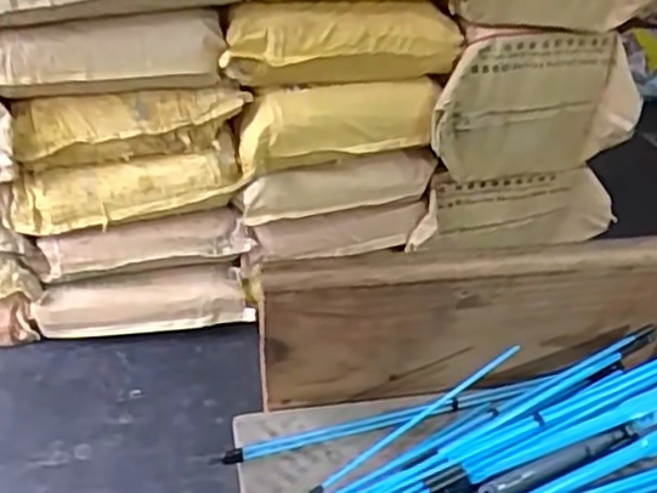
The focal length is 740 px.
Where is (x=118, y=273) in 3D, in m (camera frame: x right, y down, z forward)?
(-0.406, 0.052, 1.449)

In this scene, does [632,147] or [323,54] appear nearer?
[323,54]

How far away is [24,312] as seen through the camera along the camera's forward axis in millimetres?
1454

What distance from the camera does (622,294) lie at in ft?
1.423

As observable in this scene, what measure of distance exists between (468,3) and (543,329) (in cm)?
95.2

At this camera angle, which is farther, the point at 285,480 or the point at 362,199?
the point at 362,199

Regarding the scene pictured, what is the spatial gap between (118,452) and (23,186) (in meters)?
0.492

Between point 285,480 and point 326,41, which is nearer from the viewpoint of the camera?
point 285,480

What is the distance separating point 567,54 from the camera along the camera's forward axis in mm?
1390

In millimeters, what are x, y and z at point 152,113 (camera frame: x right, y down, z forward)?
(-320, -242, 1354)

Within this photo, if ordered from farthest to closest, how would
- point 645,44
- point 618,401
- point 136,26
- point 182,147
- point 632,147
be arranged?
point 645,44 > point 632,147 > point 182,147 > point 136,26 > point 618,401

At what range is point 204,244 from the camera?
1.445 metres

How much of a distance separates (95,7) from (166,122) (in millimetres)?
254

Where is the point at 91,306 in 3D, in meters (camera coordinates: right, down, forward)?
(-0.463, 0.117, 1.469)

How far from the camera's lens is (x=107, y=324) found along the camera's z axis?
149.0cm

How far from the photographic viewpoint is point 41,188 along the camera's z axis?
1314mm

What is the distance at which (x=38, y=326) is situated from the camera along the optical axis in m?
1.472

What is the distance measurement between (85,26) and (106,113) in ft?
0.541

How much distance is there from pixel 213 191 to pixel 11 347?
50.9 centimetres

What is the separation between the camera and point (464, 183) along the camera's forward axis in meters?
1.537

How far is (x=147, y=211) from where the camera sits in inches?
54.86

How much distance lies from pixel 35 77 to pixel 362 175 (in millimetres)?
610

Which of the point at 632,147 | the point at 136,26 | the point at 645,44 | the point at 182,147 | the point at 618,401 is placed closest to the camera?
the point at 618,401
